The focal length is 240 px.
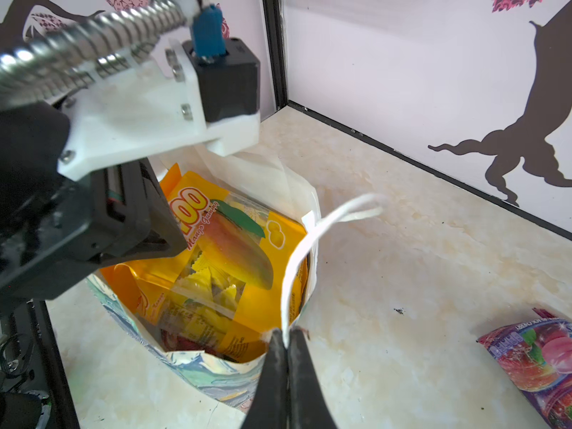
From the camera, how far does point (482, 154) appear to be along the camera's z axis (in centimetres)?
47.3

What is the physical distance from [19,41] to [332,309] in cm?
62.2

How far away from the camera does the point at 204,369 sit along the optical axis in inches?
5.81

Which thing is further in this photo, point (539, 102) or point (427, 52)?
point (427, 52)

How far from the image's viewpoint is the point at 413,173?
528mm

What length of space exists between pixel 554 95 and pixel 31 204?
0.604m

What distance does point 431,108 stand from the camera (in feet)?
1.609

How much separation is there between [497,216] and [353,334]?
1.140ft

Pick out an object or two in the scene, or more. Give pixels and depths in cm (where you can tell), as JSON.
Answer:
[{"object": "handle", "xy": [302, 252]}, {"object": "paper bag", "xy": [213, 374], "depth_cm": 15.2}]

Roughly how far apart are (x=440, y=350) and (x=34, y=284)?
0.425m

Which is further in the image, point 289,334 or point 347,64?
point 347,64

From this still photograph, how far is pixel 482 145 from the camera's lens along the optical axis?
0.465 meters

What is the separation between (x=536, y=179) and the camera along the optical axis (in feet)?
1.427

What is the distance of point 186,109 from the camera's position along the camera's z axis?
4.37 inches

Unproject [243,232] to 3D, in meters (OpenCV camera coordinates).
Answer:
(-0.042, 0.015, 0.234)

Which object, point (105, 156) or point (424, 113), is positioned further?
point (424, 113)

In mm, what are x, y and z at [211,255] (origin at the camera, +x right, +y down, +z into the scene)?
(-64, 32, 210)

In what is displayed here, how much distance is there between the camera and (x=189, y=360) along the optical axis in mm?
142
